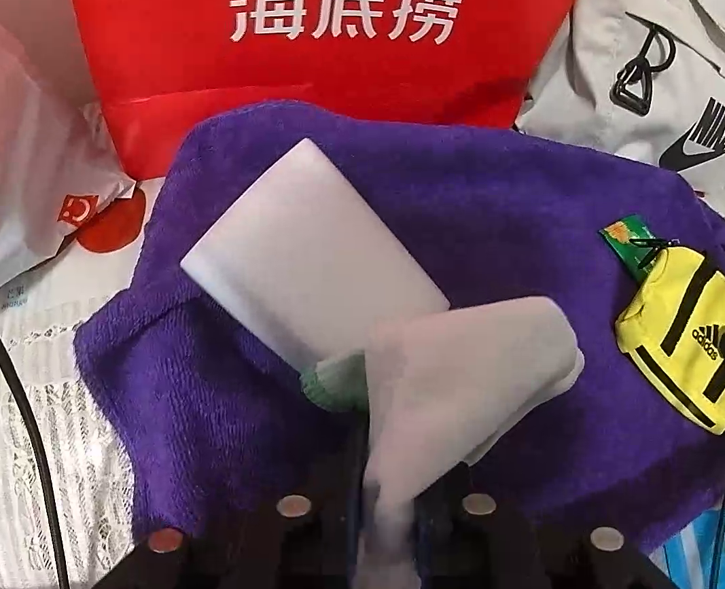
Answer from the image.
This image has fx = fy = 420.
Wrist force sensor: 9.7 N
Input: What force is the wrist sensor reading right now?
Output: 9.7 N
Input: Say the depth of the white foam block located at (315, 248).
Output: 11.9 centimeters
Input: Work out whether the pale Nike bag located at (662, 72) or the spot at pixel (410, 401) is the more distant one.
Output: the pale Nike bag located at (662, 72)
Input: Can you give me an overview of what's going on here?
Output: A purple towel is spread over a white lacy surface, with a plain white block and a small yellow Adidas pouch on it. A red bag with white Chinese characters stands behind the towel, with a pale plastic bag on the left and a pale item with a Nike logo on the right. A pale, blurry gripper part reaches in from the bottom.
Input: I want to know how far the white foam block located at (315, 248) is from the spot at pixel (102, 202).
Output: 13.9 centimeters
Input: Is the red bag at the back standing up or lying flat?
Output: The red bag is standing upright.
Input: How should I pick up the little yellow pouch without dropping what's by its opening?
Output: Hold it gently around the body and keep it level so the green packet at its top doesn't slip out.
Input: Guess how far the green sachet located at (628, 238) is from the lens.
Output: 22.9 centimeters
